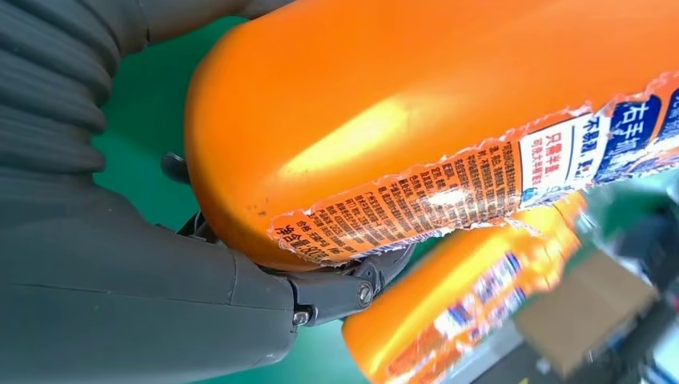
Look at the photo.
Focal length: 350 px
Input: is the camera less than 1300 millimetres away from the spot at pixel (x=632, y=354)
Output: yes
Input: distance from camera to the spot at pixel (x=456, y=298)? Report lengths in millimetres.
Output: The camera is 309 millimetres from the spot at pixel (x=456, y=298).
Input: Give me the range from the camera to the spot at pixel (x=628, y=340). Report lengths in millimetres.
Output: Around 569 millimetres.
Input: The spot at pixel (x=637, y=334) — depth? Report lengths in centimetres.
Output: The camera is 56.3 centimetres from the spot at pixel (x=637, y=334).
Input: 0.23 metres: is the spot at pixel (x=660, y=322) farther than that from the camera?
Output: yes
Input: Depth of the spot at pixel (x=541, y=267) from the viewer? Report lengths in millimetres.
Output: About 342 millimetres.
